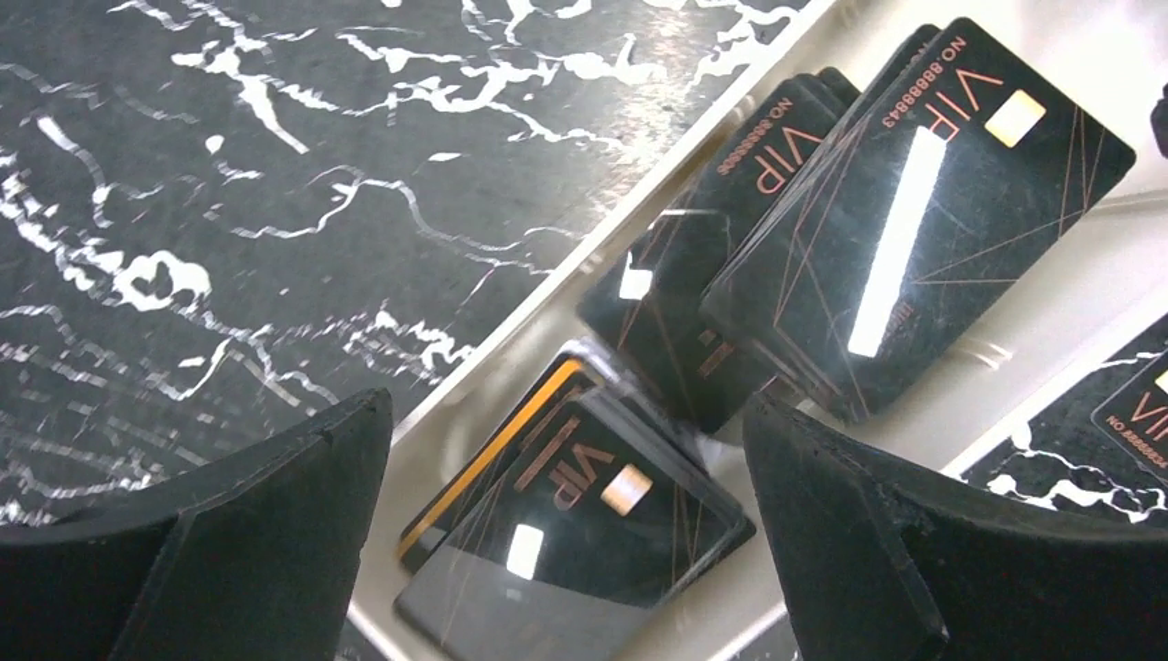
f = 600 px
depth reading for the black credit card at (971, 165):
5.6 inches.
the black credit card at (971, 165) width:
2.1 inches.
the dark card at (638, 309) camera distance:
6.5 inches.
